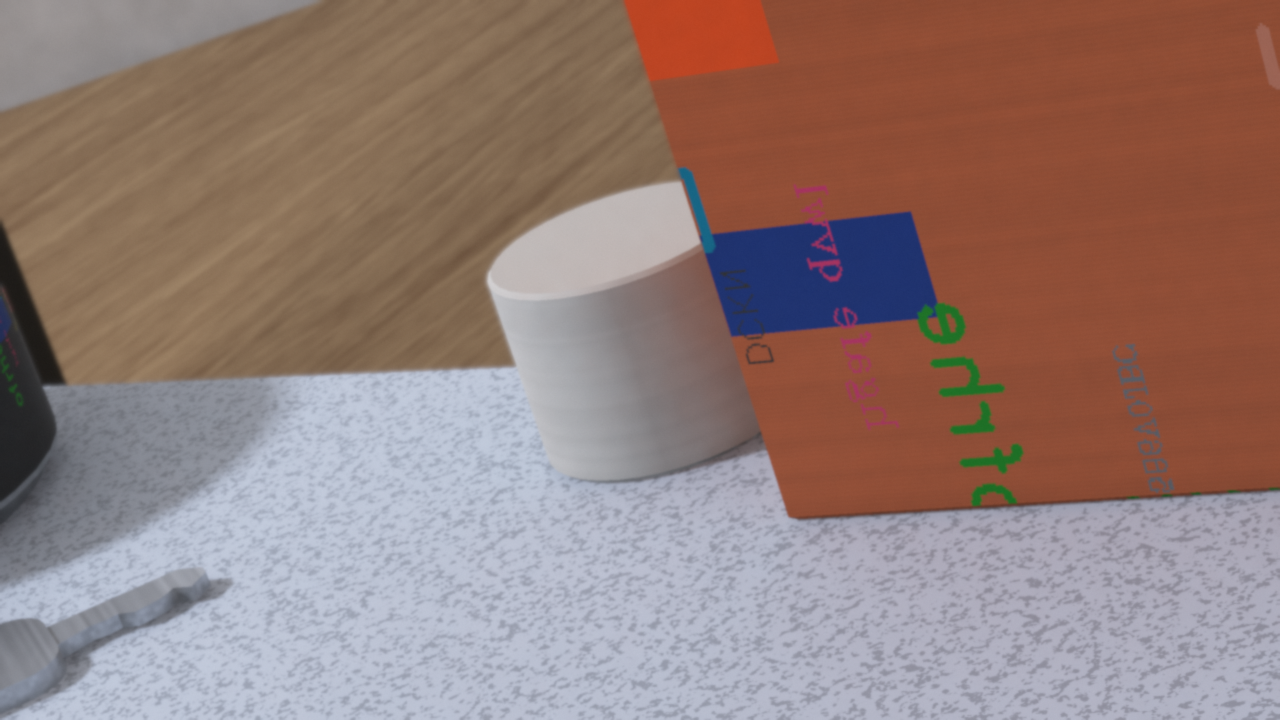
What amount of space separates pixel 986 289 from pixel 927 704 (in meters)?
0.056

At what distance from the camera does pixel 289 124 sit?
134.98 inches

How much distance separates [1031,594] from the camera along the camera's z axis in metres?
0.394

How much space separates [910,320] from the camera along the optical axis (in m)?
0.411

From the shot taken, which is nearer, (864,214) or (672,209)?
(864,214)

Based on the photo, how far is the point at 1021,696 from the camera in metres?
0.372

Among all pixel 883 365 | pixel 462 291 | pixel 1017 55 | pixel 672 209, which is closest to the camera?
pixel 1017 55

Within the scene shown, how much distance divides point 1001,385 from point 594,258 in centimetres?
7.5

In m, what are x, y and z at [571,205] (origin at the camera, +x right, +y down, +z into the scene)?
(-0.060, -0.135, 2.895)

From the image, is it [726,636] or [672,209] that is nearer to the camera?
[726,636]

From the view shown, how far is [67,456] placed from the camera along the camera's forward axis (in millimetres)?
544

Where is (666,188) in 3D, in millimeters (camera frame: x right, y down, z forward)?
(4, -25, 480)

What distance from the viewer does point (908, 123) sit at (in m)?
0.398

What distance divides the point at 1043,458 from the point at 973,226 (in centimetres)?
3.2

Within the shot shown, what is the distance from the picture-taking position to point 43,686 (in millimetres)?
457

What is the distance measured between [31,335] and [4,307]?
154.3 centimetres

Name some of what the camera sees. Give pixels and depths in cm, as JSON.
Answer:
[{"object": "cylinder", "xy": [622, 339], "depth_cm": 45.3}]

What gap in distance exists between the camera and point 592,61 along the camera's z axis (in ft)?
10.822
